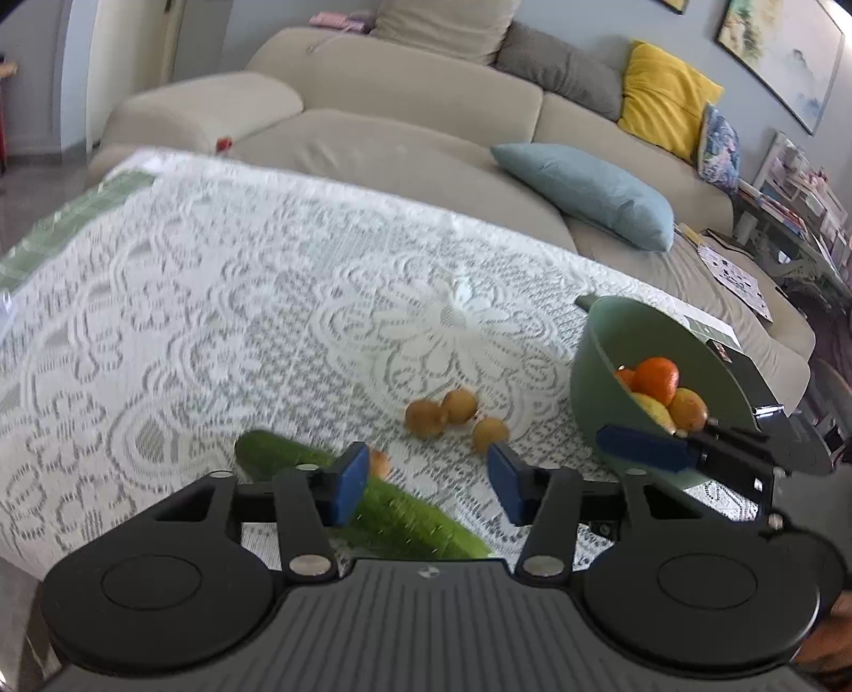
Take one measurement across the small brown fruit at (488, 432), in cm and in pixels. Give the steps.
Actual size ≈ 2.6 cm
Edge pixels: (472, 442), (504, 424)
Apparent size = sqrt((504 - 472)^2 + (442 - 424)^2) = 37 px
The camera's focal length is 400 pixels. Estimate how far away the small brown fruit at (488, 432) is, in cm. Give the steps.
Depth = focal length * actual size / apparent size = 400 * 2.6 / 37 = 28.1 cm
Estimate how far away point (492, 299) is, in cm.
43.2
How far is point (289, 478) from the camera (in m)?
0.095
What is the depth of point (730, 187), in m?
1.178
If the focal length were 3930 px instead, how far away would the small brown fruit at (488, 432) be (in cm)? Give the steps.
Depth = focal length * actual size / apparent size = 3930 * 2.6 / 37 = 276.2 cm
